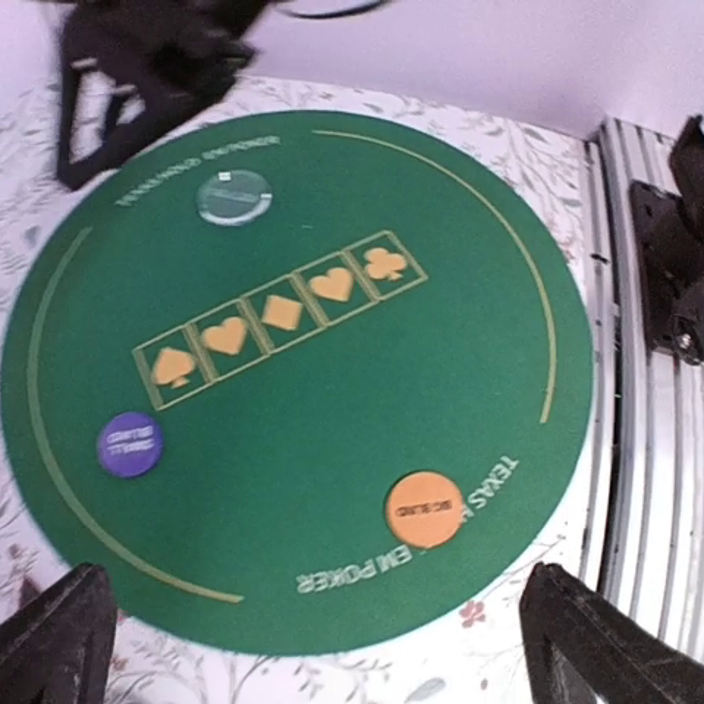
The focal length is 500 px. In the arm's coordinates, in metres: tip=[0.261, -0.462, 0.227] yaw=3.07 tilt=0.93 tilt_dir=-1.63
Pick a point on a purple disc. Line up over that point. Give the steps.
Purple disc: pixel (131, 446)
Where the gripper would land: (324, 593)
Error right in the image ≈ -0.132 m
Error up in the image ≈ 0.093 m
Image right, in the arm's axes = (cos(yaw), sin(yaw)) = (cos(3.07), sin(3.07)) = (-0.997, 0.072)
Image up, in the arm's axes = (-sin(yaw), cos(yaw)) = (-0.072, -0.997)
Move = error right · image right + error up · image up = -0.132 · (-0.997, 0.072) + 0.093 · (-0.072, -0.997) = (0.125, -0.102) m
Target = tip + move = (0.261, -0.462) + (0.125, -0.102) = (0.386, -0.564) m
Length of the move = √(0.125² + (-0.102)²) = 0.161 m
Lined up already (within 0.02 m)? 0.161 ≥ 0.02, so no
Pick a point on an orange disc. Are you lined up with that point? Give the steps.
Orange disc: pixel (424, 502)
Where the gripper would land: (324, 593)
Error right in the image ≈ 0.064 m
Error up in the image ≈ 0.056 m
Image right, in the arm's axes = (cos(yaw), sin(yaw)) = (cos(3.07), sin(3.07)) = (-0.997, 0.072)
Image up, in the arm's axes = (-sin(yaw), cos(yaw)) = (-0.072, -0.997)
Move = error right · image right + error up · image up = 0.064 · (-0.997, 0.072) + 0.056 · (-0.072, -0.997) = (-0.068, -0.051) m
Target = tip + move = (0.261, -0.462) + (-0.068, -0.051) = (0.193, -0.513) m
Length of the move = √((-0.068)² + (-0.051)²) = 0.085 m
Lined up (within 0.02 m)? 0.085 ≥ 0.02, so no
